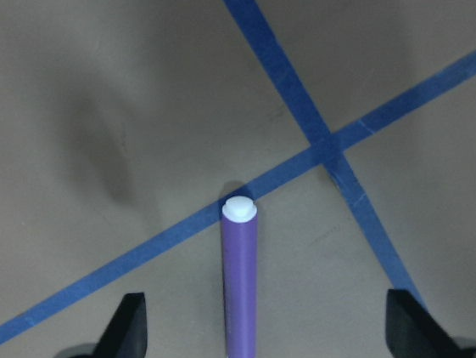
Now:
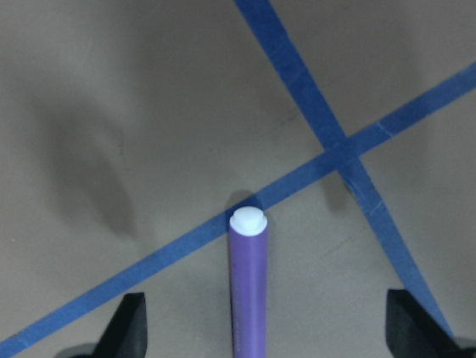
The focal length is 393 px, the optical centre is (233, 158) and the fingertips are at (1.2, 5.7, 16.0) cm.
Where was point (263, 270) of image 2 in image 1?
[253, 256]
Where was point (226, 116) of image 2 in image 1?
[220, 111]
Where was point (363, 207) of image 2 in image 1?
[347, 199]
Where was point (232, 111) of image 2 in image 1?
[225, 107]
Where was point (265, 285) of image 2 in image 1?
[254, 270]
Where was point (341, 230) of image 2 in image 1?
[327, 220]
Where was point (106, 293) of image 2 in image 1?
[107, 276]
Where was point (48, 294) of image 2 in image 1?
[55, 276]
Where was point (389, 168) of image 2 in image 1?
[370, 163]
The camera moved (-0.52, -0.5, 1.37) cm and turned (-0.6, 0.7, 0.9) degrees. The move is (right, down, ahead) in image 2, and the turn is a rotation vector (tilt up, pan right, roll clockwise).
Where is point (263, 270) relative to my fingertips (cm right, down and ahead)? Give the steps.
Same point in image 1: (253, 256)
Lens distortion: small
With the camera's turn undone = (253, 256) rotated by (0.6, -0.7, -0.9) degrees = (250, 251)
Parallax in y = 251 - 270 = -19 px
Pixels from centre = 251 - 158 = 93 px
Depth = (focal length * move down - pixels from centre * move ahead) / parallax = (393 * (-0.5) - 93 * 1.37) / (-19) = (-196.5 - 127.41) / (-19) = -323.91 / (-19) = 17.0 cm
Right of the camera = (x - centre x) * depth / focal length = (263 - 233) * 17.0 / 393 = 1.3 cm
Down from the camera = (y - centre y) * depth / focal length = (270 - 158) * 17.0 / 393 = 4.8 cm
Offset = (right, down, depth) - fingertips = (1.3, 4.8, 17.0) - (1.2, 5.7, 16.0) = (0.1, -0.9, 1.0) cm
Would closing now pinch that exact spot? maybe
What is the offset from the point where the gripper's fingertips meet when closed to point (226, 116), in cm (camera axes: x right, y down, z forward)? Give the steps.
Same point in image 1: (220, 111)
Lens distortion: small
With the camera's turn undone = (220, 111) rotated by (0.6, -0.7, -0.9) degrees = (214, 107)
Parallax in x = 214 - 226 = -12 px
Pixels from centre = 214 - 233 = -19 px
Depth = (focal length * move right - pixels from centre * move ahead) / parallax = (393 * (-0.52) - (-19) * 1.37) / (-12) = (-204.36 - (-26.03)) / (-12) = -178.33 / (-12) = 14.9 cm
Right of the camera = (x - centre x) * depth / focal length = (226 - 233) * 14.9 / 393 = -0.3 cm
Down from the camera = (y - centre y) * depth / focal length = (116 - 158) * 14.9 / 393 = -1.6 cm
Offset = (right, down, depth) - fingertips = (-0.3, -1.6, 14.9) - (1.2, 5.7, 16.0) = (-1.5, -7.3, -1.1) cm
Would closing now pinch that exact spot? no
